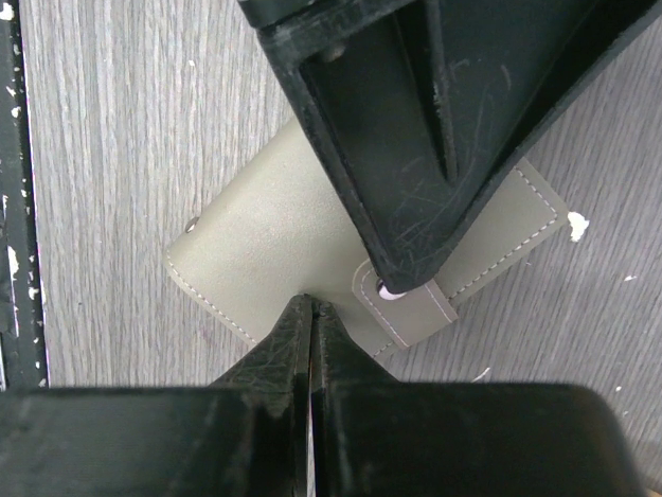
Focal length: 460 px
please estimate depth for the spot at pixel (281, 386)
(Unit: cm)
approximately 7.9 centimeters
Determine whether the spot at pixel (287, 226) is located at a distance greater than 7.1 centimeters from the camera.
yes
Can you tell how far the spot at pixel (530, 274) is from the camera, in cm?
approximately 16.0 centimeters
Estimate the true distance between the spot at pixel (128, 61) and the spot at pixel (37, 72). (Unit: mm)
approximately 33 millimeters
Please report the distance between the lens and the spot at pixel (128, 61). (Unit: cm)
approximately 14.8 centimeters
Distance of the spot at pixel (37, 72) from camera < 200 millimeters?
yes
